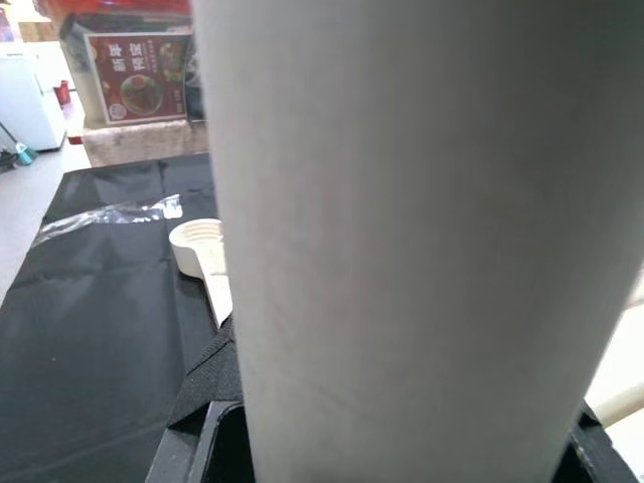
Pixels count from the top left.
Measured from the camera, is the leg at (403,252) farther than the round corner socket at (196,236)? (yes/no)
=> No.
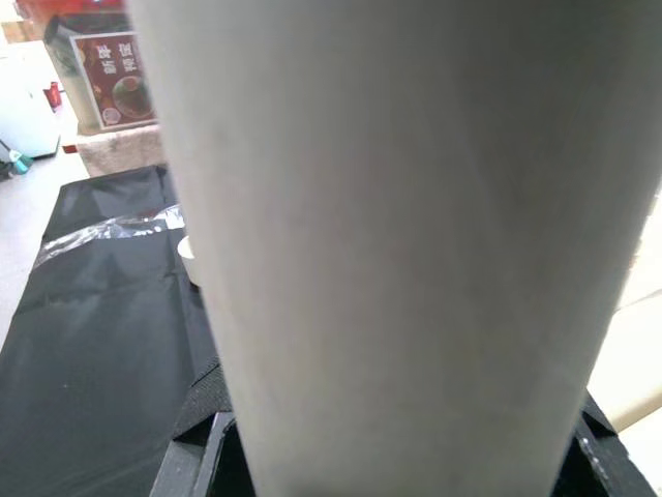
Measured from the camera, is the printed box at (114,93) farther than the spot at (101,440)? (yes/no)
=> Yes.
